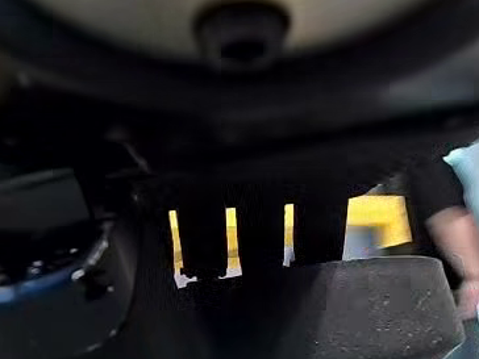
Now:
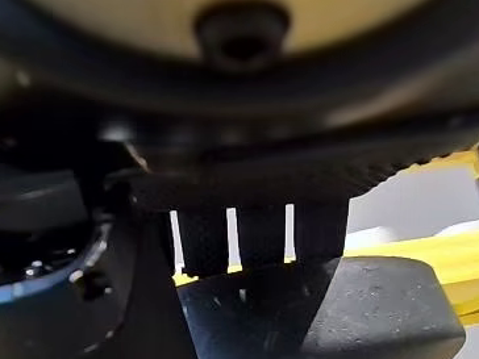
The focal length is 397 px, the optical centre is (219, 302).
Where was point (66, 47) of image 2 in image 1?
on the gripper
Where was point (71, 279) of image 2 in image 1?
on the gripper
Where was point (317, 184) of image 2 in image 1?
on the gripper
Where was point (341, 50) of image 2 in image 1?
on the gripper
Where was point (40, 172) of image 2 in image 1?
on the gripper
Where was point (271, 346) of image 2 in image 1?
moved
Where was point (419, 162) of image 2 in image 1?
on the gripper
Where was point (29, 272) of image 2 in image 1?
on the gripper
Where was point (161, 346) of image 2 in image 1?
on the gripper
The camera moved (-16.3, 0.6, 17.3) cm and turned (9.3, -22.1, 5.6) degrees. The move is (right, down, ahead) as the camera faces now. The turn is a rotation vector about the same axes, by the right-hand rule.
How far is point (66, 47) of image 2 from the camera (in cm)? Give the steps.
In image 1: it moves with the camera, so can't triangulate
Depth by eye ≈ 4.5 cm
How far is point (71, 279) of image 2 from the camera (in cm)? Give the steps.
In image 1: it moves with the camera, so can't triangulate
Depth by eye ≈ 5.6 cm
